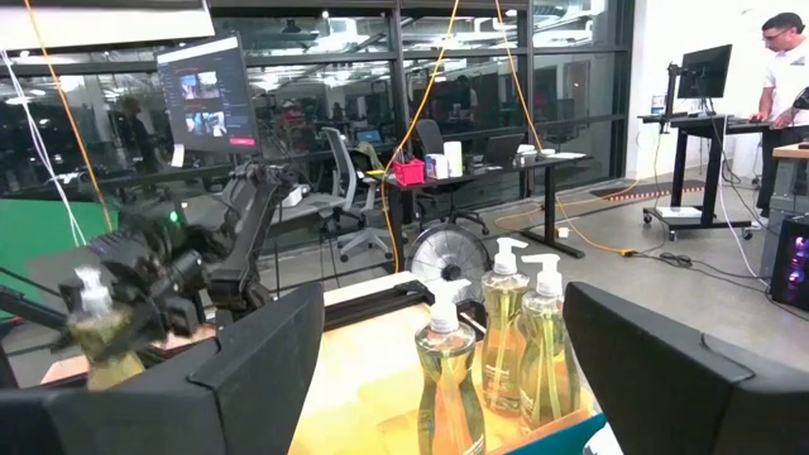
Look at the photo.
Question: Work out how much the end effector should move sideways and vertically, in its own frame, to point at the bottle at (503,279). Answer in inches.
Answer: 4 in to the right, 8 in down.

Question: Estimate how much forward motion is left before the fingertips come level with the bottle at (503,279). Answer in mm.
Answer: 380 mm.

